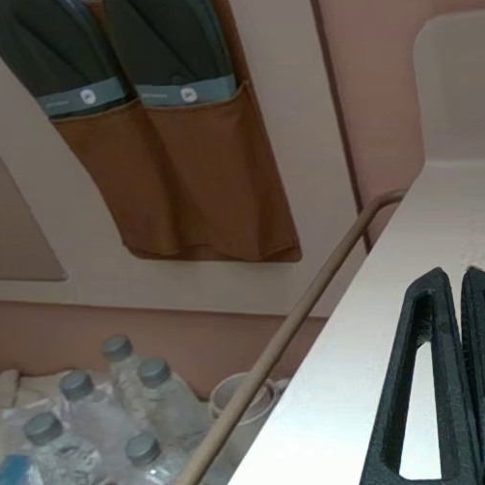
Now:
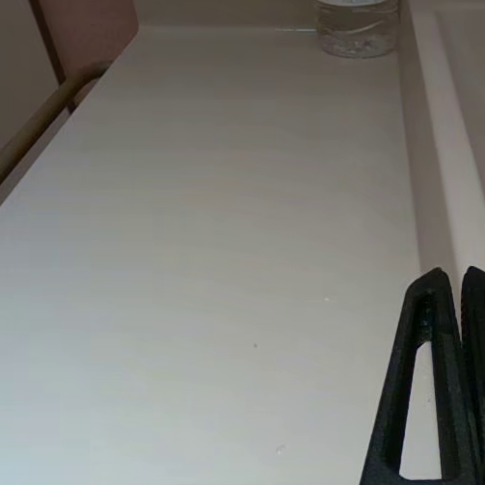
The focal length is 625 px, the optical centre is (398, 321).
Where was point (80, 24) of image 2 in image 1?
[379, 158]
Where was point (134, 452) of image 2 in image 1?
out of view
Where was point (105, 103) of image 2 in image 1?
[398, 239]
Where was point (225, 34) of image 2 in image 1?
out of view
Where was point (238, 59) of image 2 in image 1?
out of view
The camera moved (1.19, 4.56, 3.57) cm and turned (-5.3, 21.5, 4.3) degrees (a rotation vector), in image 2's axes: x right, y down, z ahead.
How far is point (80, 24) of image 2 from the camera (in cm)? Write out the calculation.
In image 1: (379, 158)
Lens distortion: too large to triangulate
Depth ≈ 54.6 cm
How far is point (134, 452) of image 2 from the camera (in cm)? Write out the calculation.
In image 1: out of view, so can't triangulate
Depth ≈ 22.1 cm
